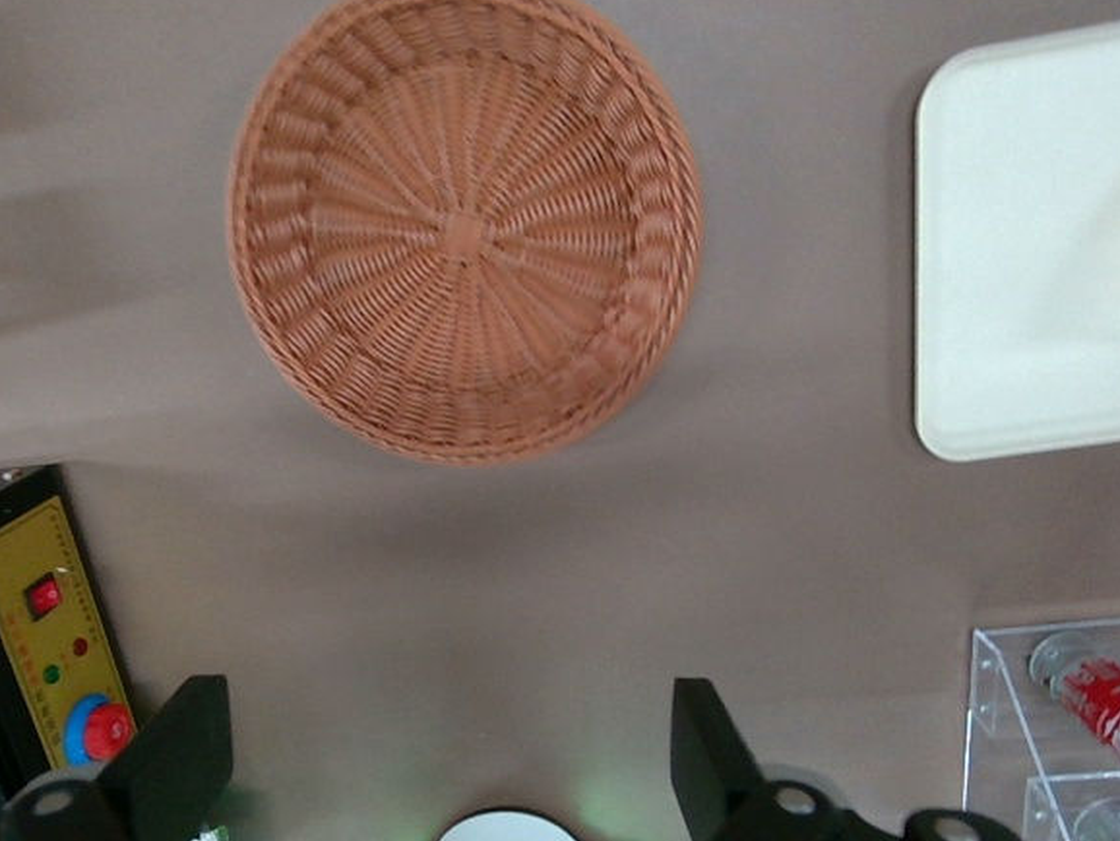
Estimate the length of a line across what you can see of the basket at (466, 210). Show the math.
Physical size ≈ 28.5 cm
Edges: (232, 203), (697, 234)
Size in the image = sqrt((697 - 232)^2 + (234 - 203)^2) = 466 px
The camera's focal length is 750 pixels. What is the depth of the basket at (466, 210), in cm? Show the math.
Depth = focal length * physical size / size in the image = 750 * 28.5 / 466 = 45.9 cm
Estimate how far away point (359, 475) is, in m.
0.574
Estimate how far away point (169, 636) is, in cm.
62.9
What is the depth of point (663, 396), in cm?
54.0
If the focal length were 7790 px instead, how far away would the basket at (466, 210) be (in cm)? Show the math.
Depth = focal length * physical size / size in the image = 7790 * 28.5 / 466 = 476.4 cm
